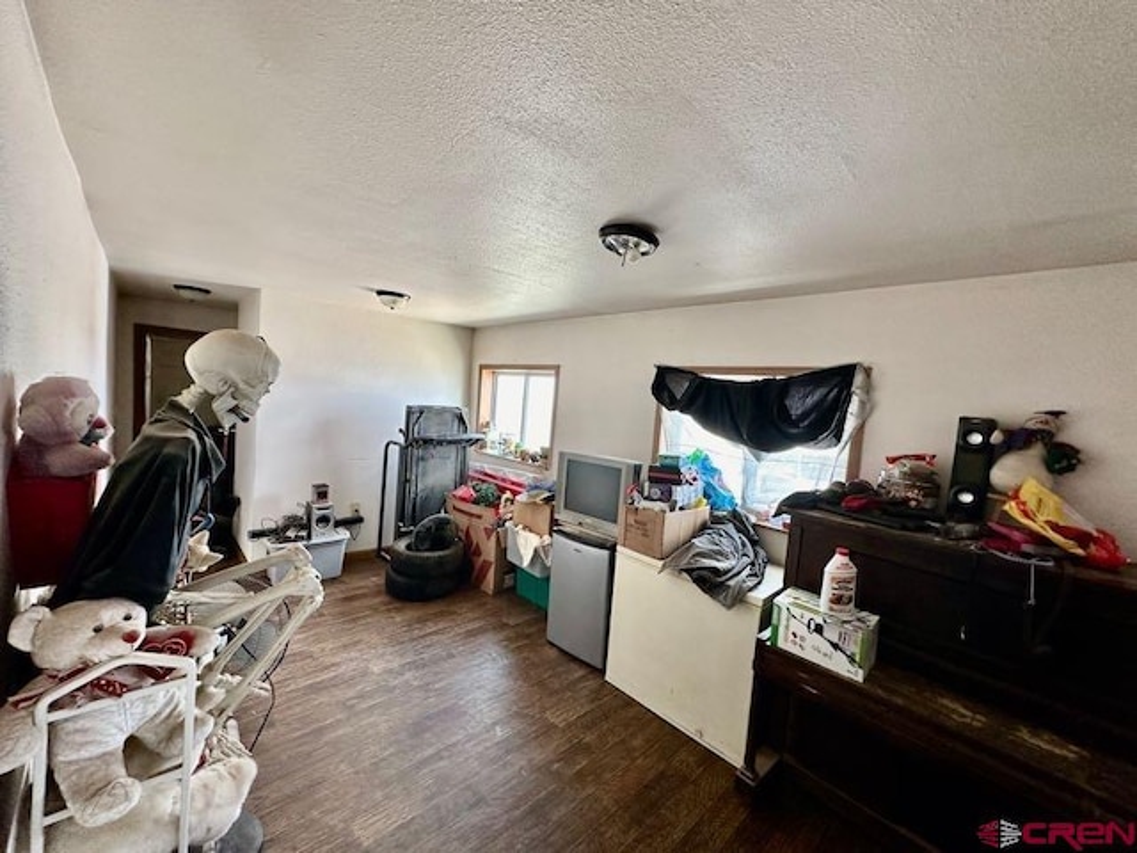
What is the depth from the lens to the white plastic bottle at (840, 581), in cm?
179.4
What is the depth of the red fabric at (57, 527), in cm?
98.5
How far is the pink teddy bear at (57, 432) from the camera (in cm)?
97.7
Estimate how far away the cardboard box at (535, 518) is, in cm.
354.9
